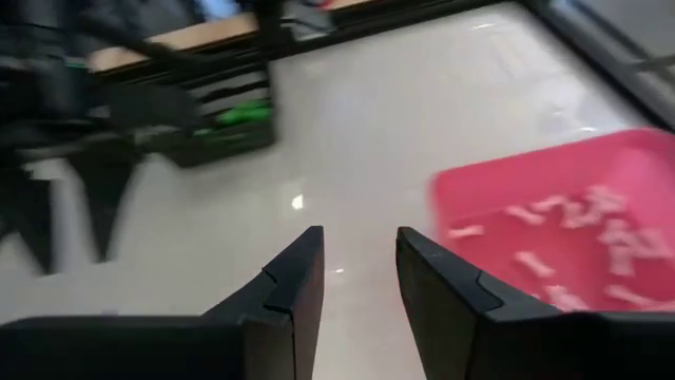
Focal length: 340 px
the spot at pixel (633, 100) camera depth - 35.8 cm
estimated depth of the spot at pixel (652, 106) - 33.9 cm
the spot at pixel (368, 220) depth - 33.5 cm
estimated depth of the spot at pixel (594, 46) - 40.4 cm
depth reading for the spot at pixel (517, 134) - 36.4 cm
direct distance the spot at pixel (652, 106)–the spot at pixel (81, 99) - 49.6 cm
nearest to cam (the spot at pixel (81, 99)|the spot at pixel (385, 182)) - The spot at pixel (81, 99)
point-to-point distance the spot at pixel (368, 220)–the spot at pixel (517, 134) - 18.6 cm
